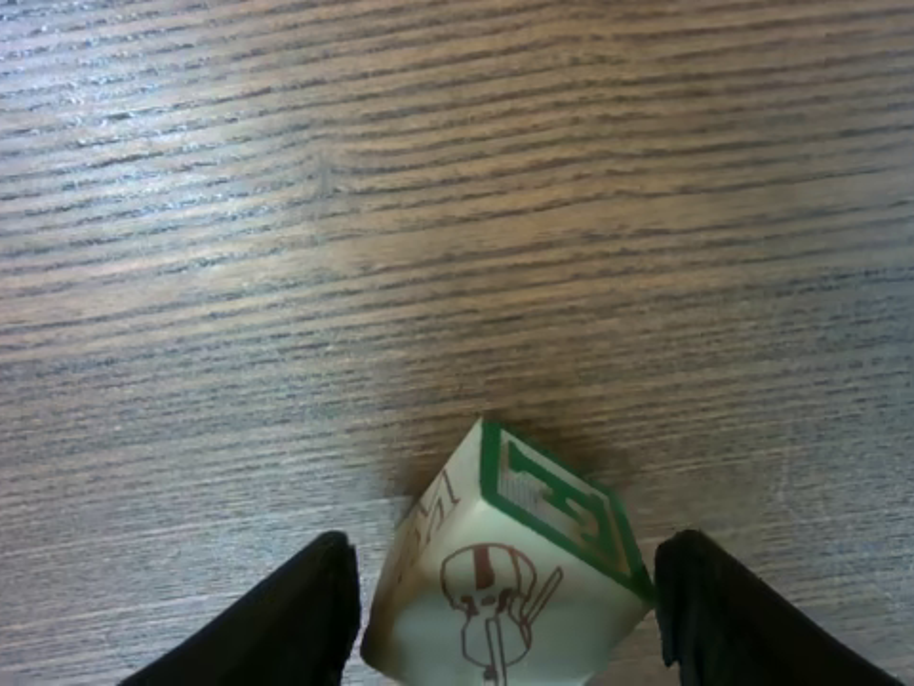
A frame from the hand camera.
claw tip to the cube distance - 0.008 m
